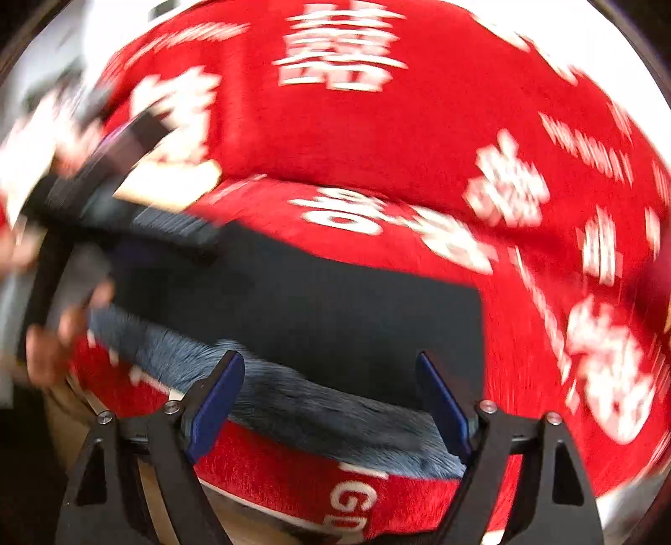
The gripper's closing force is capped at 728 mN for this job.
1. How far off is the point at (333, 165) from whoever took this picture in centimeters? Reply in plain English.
It's roughly 48.0 centimeters from the lens.
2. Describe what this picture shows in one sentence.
A gripper's two dark jaws reach toward a black cloth and a fuzzy grey-blue fabric lying on red fabric with white printed characters, while a hand holds a black device at the left.
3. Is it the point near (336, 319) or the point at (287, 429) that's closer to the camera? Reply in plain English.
Should be the point at (287, 429).
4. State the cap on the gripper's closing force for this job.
728 mN
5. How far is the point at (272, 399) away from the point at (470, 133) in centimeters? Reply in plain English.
Straight line: 52.0 centimeters.
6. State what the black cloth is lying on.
The black cloth is lying on red fabric with white printing.
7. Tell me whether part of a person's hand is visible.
Yes, part of a hand is visible at the left.
